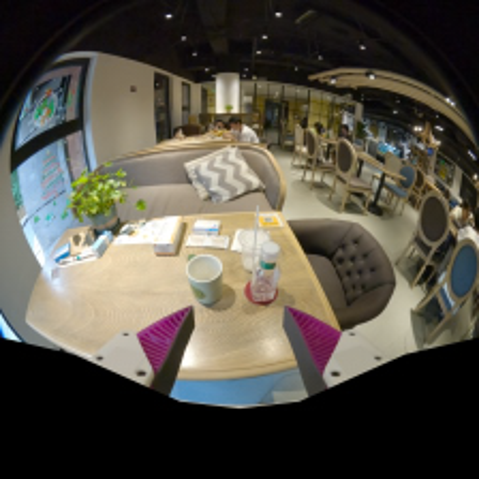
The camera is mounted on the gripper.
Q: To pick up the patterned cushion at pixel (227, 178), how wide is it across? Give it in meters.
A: Looks like 0.36 m.
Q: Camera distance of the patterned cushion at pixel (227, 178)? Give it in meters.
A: It's about 1.31 m away.
